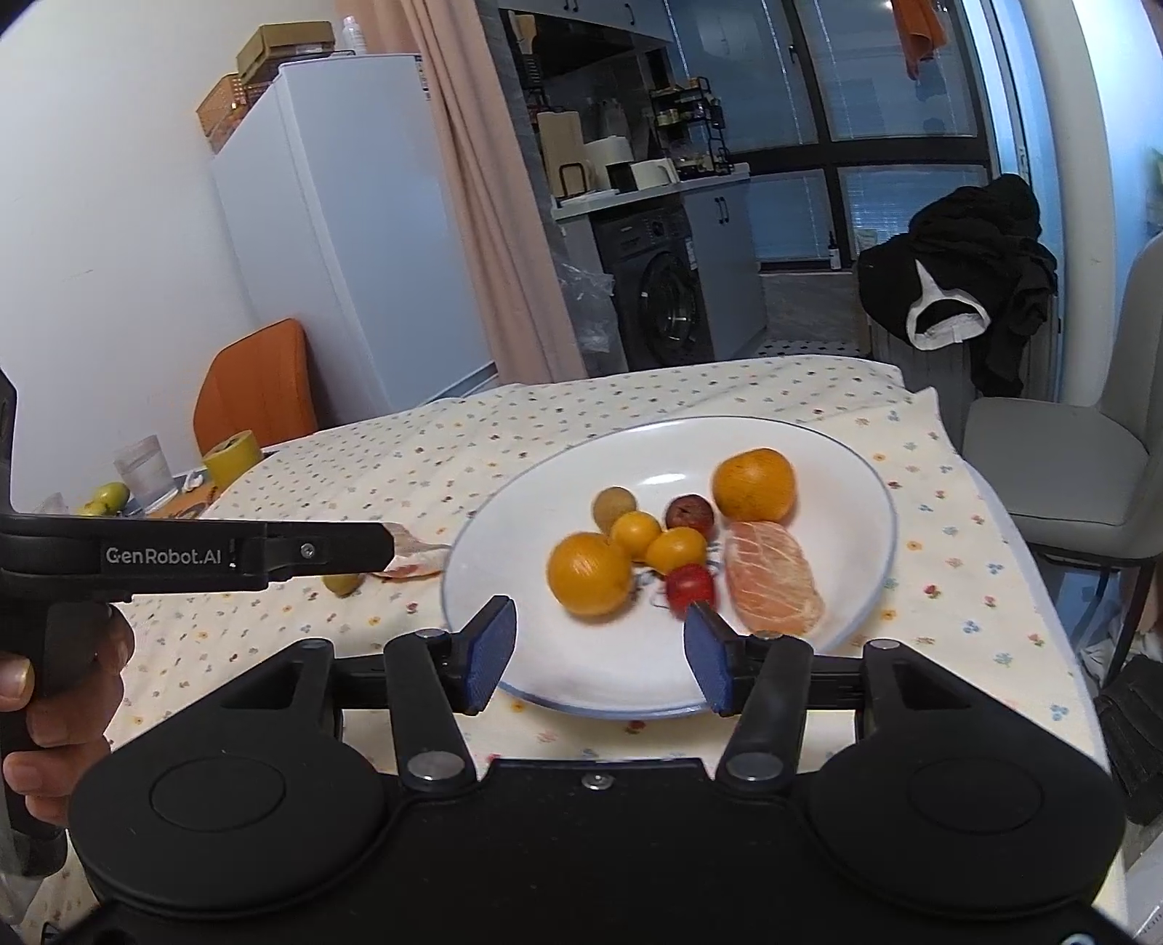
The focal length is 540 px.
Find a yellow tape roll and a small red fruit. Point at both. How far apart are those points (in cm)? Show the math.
Yellow tape roll: at (232, 457), depth: about 56.7 cm
Small red fruit: at (688, 585), depth: about 22.2 cm
Offset in the image plane: about 50.0 cm
Depth offset = 56.7 - 22.2 = 34.5 cm
Distance = sqrt(offset in the image plane^2 + depth offset^2) = sqrt(50.0^2 + 34.5^2) = 60.7 cm
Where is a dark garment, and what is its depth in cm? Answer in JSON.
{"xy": [975, 240], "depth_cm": 77.0}
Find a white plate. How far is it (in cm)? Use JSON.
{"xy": [624, 667], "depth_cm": 21.6}
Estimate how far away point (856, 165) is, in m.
2.022
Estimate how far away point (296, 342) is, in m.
1.075
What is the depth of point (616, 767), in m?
0.058
